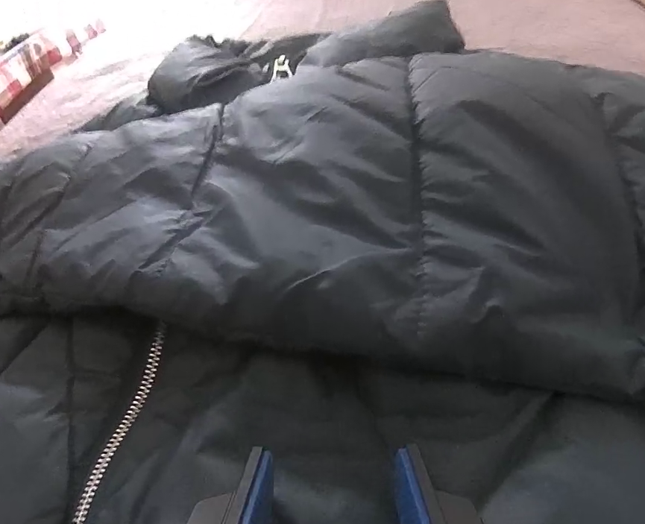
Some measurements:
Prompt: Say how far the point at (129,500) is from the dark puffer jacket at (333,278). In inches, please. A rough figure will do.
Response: 4

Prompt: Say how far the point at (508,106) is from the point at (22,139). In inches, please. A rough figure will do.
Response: 24

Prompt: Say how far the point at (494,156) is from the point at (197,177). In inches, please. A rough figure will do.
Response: 5

